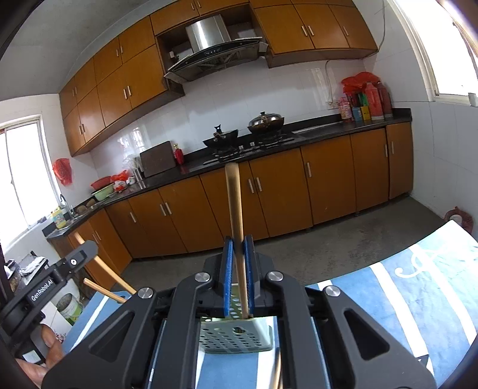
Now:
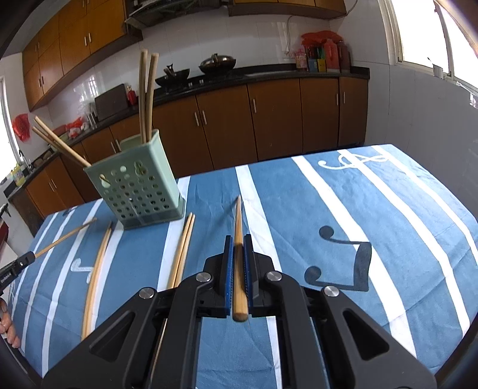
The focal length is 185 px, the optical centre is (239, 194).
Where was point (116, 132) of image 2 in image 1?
[166, 195]
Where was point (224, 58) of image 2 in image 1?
[273, 118]
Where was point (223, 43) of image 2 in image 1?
[268, 98]
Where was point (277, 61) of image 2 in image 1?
[323, 113]
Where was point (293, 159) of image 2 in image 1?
[372, 268]
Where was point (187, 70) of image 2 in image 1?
[236, 131]
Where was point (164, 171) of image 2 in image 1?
[262, 325]
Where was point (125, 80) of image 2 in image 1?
[171, 137]
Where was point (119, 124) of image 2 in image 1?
[168, 187]
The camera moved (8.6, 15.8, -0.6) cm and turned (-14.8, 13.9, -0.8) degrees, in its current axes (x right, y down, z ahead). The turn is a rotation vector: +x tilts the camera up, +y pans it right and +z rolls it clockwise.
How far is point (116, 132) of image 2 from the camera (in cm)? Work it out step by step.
Match in image 1: (166, 195)
Lens distortion: too large to triangulate
Estimated depth: about 119.5 cm
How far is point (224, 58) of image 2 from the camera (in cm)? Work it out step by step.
Match in image 1: (273, 118)
Lens distortion: too large to triangulate
Estimated depth: about 118.0 cm
